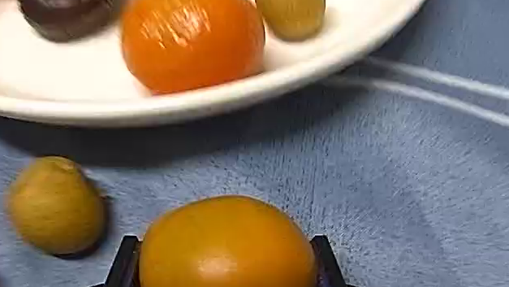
To find the small yellowish fruit at [56, 205] in the image after spotting the yellow-orange fruit at [229, 278], should I look right or left?
Answer: left
If the picture were rotated 90 degrees to the left, would the yellow-orange fruit at [229, 278] sit below or above the small yellowish fruit at [56, 205]?
Answer: above
